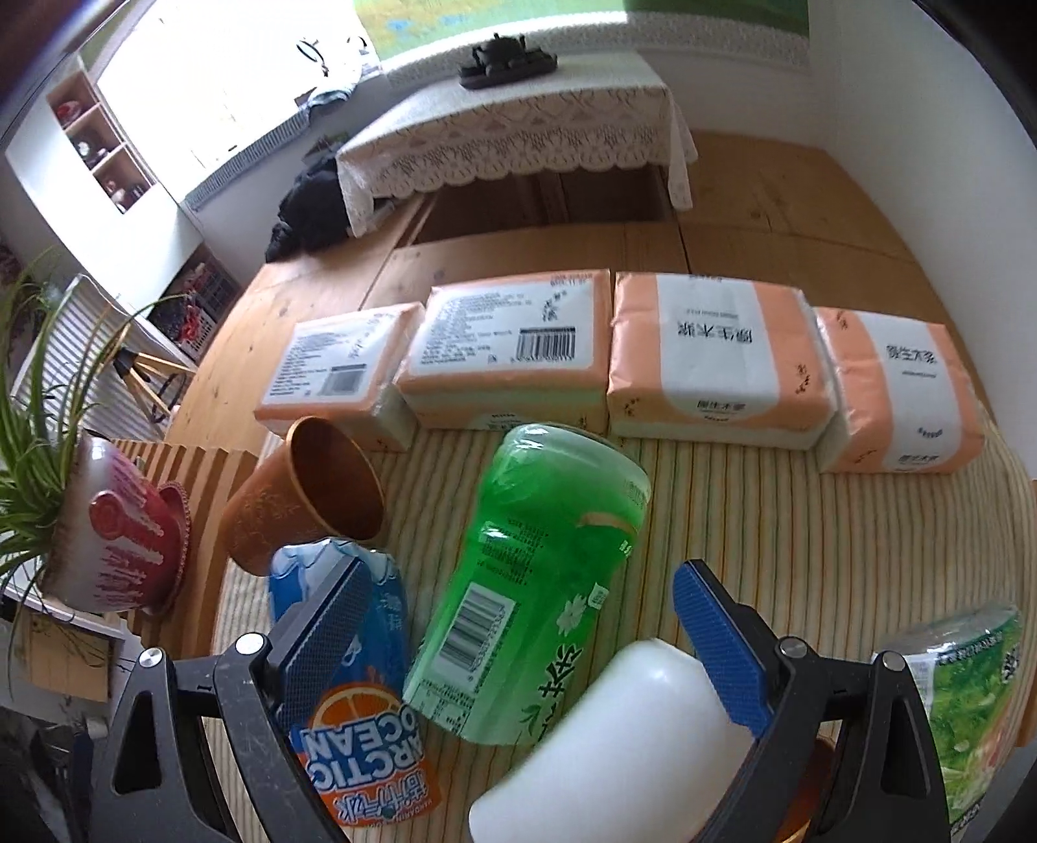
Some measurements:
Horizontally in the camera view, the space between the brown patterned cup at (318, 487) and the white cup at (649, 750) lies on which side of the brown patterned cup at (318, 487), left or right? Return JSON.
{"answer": "right"}
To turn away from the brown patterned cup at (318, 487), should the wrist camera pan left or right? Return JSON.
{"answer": "right"}
